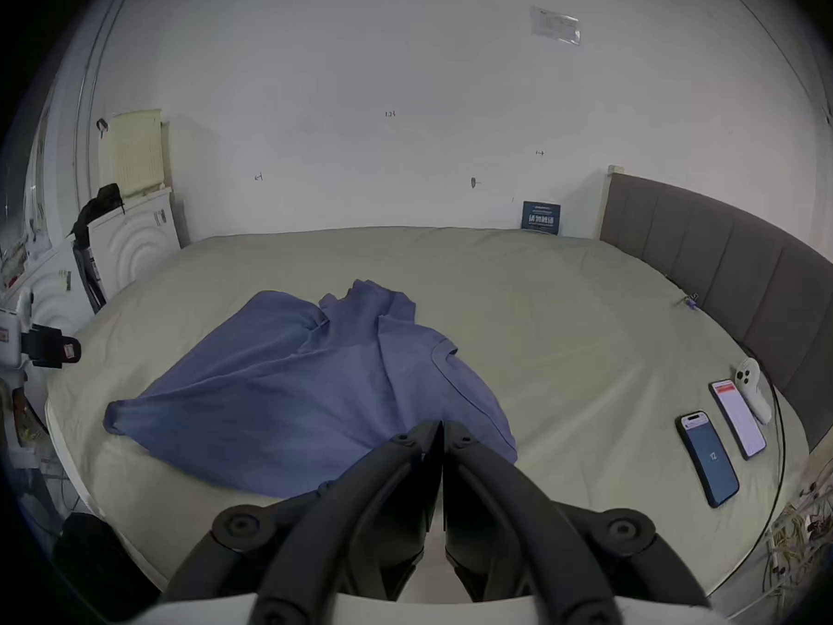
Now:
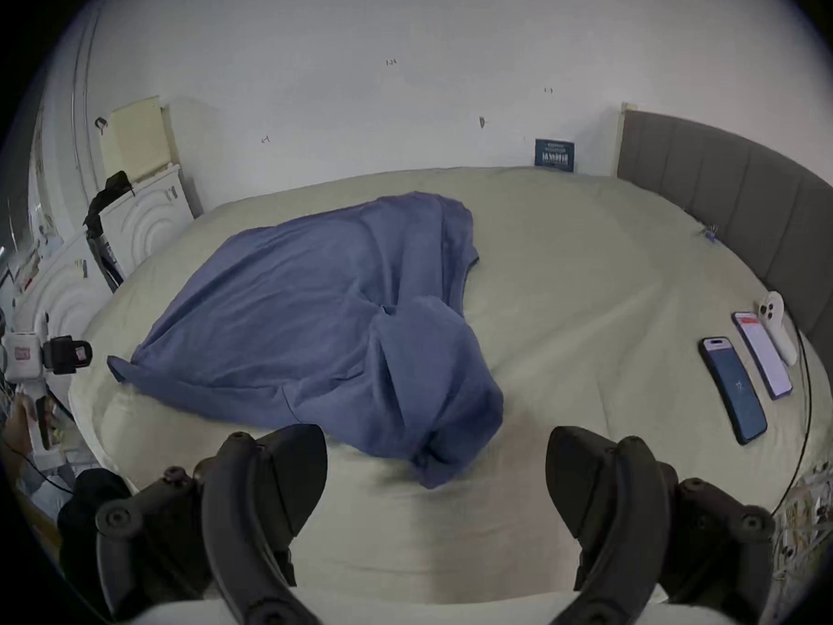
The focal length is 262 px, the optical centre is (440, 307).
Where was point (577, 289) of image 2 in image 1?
[565, 378]
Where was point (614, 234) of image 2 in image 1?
[599, 312]
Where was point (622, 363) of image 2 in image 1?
[605, 450]
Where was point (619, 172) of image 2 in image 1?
[602, 234]
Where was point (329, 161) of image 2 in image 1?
[320, 209]
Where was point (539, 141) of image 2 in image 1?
[527, 203]
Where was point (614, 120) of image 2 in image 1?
[600, 183]
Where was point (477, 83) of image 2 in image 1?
[471, 143]
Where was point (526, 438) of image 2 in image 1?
hidden
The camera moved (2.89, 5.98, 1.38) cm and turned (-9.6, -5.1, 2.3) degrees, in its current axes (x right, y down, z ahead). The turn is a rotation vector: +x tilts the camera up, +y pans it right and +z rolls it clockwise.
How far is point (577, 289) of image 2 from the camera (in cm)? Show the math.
Match in image 1: (565, 378)
Lens distortion: too large to triangulate
Depth ≈ 31.3 cm
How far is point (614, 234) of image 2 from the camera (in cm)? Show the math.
Match in image 1: (599, 312)
Lens distortion: too large to triangulate
Depth ≈ 41.4 cm
